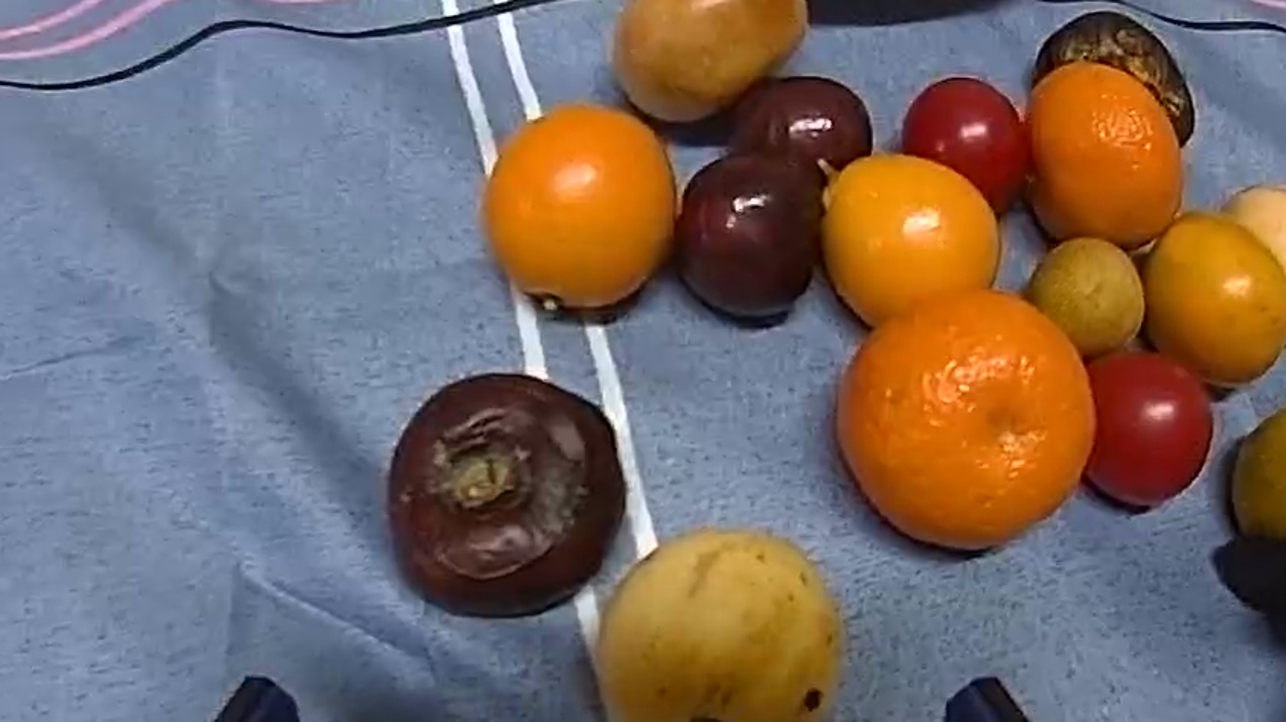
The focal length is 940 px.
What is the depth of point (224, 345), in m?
0.18
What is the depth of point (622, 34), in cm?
19.3
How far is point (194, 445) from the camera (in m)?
0.17
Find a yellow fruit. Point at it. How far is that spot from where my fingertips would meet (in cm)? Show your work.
Where the fingertips would meet: at (614, 676), depth ≈ 13.1 cm
Yellow fruit: at (718, 649), depth ≈ 12.9 cm
Forward = object depth − fingertip depth = 12.9 − 13.1 = -0.2 cm
Right of the fingertips ≈ 1.5 cm
Down from the fingertips ≈ -0.4 cm
Distance = √(forward² + right² + down²) = √((-0.2)² + 1.5² + (-0.4)²) = 1.6 cm
